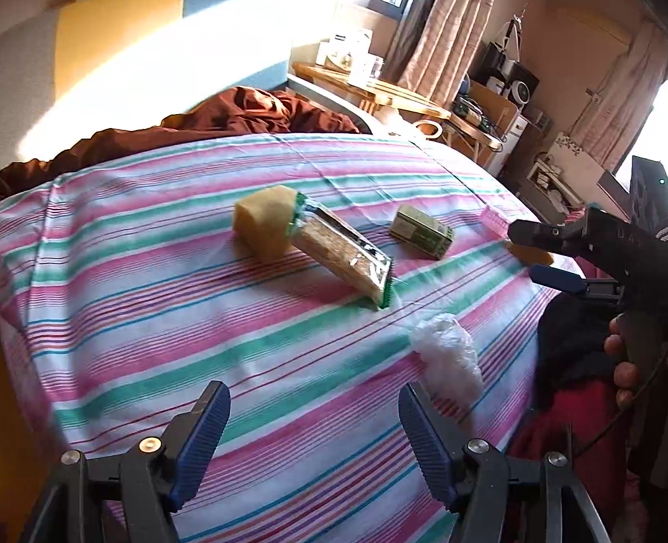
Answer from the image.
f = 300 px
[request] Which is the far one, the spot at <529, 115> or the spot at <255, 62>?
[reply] The spot at <529, 115> is deeper.
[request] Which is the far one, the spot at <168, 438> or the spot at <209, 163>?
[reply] The spot at <209, 163> is deeper.
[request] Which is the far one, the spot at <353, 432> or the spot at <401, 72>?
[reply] The spot at <401, 72> is deeper.
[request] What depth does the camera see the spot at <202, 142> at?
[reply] About 0.376 meters.
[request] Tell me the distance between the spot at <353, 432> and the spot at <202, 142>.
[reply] About 0.416 meters, straight-line.
